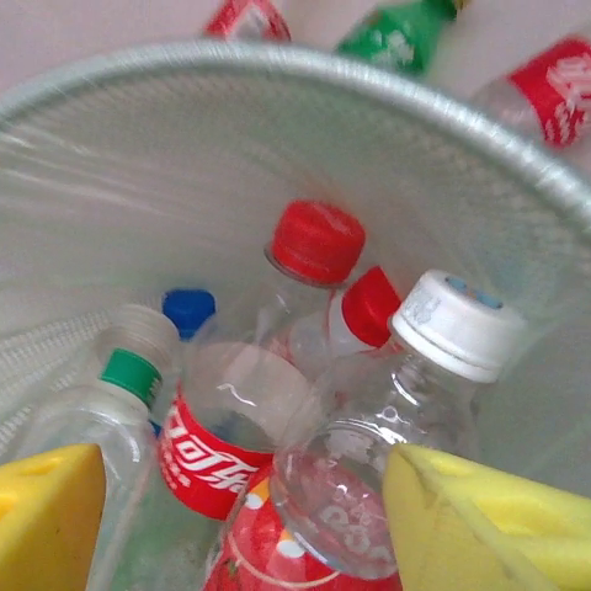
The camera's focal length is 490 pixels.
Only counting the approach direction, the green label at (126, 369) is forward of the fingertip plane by 12 cm.
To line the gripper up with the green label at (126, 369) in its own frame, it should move 5 cm left and 6 cm down.
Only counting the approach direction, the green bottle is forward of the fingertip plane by 31 cm.
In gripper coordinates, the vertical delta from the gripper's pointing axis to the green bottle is 8 cm up.
